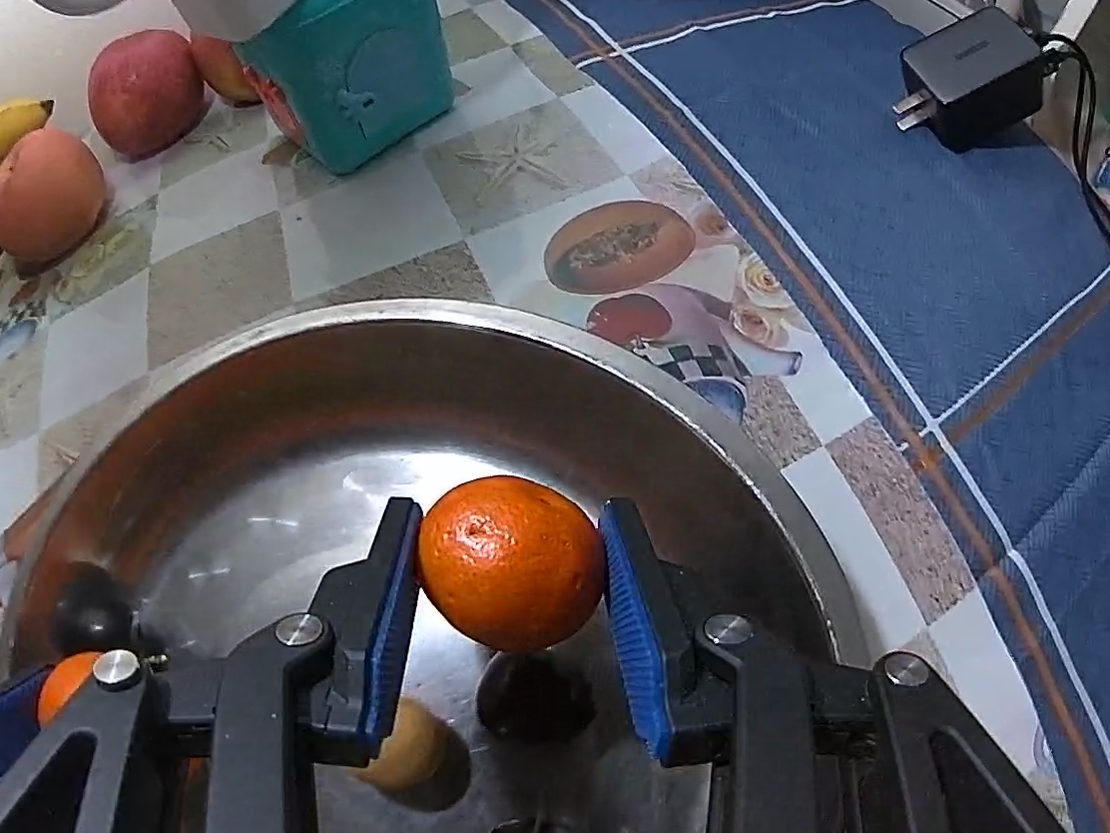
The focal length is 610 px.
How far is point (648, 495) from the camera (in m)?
0.146
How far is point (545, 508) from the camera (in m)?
0.106
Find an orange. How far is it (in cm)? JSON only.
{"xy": [509, 556], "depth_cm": 9.9}
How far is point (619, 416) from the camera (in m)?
0.145
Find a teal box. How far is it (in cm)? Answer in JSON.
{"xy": [348, 70], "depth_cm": 21.2}
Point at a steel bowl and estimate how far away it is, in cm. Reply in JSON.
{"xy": [255, 471], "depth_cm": 17.5}
